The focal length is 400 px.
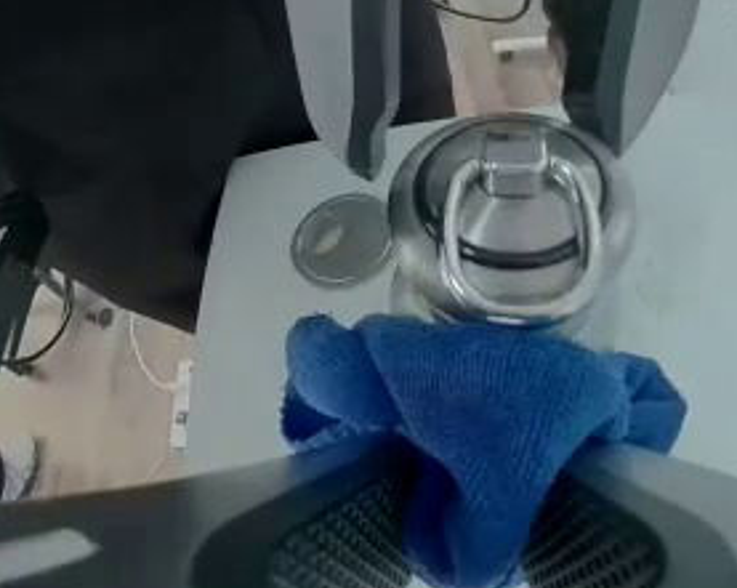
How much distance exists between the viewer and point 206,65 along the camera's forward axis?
221 millimetres

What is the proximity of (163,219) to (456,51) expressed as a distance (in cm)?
139.2

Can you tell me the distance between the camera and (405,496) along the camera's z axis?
99 millimetres

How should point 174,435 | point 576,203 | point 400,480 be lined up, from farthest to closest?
1. point 174,435
2. point 400,480
3. point 576,203

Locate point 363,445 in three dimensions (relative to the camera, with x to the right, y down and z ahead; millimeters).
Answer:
(-2, 39, 105)

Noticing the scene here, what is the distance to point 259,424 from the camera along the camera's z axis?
20.5 centimetres

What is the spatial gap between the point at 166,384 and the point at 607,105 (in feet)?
4.509

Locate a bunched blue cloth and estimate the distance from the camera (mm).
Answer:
[474,432], 81 mm

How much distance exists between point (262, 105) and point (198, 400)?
0.187m

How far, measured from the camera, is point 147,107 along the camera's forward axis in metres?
0.221

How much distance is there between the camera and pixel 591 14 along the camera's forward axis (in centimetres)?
7.2

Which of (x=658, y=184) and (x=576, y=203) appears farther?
(x=658, y=184)

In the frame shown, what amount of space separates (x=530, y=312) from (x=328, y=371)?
2.44 inches

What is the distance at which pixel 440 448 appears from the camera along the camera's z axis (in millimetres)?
85

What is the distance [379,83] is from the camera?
8.3 centimetres

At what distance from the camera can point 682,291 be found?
173 millimetres

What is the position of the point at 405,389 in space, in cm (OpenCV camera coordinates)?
(0.9, 2.4, 10.0)

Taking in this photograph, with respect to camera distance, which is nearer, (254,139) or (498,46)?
(254,139)
